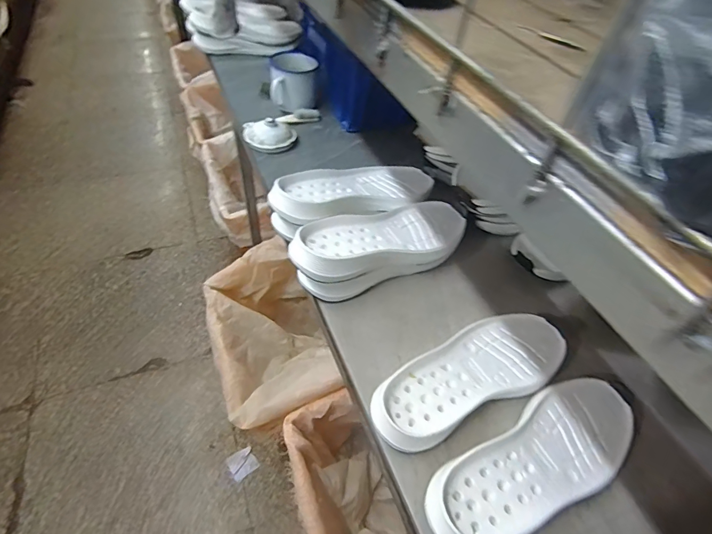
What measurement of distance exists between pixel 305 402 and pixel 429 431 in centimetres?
51.5

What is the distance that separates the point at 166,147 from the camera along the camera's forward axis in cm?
243.6

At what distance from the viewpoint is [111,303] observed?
5.427ft

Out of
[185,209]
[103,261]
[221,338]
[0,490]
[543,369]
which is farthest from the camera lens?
[185,209]

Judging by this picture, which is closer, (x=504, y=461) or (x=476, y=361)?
(x=504, y=461)

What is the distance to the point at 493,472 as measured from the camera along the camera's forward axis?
41.1 centimetres

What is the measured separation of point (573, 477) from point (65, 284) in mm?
1970

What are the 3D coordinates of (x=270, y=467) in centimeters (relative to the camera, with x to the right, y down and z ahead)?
(-28.0, 65.8, 128.2)

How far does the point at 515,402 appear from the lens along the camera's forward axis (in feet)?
1.591

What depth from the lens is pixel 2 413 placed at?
4.355 ft

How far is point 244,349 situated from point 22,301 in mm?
1217

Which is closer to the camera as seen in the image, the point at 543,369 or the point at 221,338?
the point at 543,369

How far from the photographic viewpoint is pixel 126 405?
1377 mm

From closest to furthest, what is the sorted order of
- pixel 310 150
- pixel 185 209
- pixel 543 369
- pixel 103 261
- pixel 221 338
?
pixel 543 369
pixel 310 150
pixel 221 338
pixel 103 261
pixel 185 209

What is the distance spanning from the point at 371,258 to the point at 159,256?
1661 millimetres

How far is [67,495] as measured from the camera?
120.3cm

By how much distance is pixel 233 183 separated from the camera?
5.382 feet

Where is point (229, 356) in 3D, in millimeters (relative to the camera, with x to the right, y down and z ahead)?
(-328, 234, 1016)

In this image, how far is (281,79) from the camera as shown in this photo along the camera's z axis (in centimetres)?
82.6

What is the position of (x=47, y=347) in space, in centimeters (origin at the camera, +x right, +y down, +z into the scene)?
(-118.7, 30.8, 149.9)

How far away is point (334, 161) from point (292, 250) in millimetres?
354

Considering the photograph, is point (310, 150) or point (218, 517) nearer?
point (310, 150)

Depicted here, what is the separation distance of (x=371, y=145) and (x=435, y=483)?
665mm
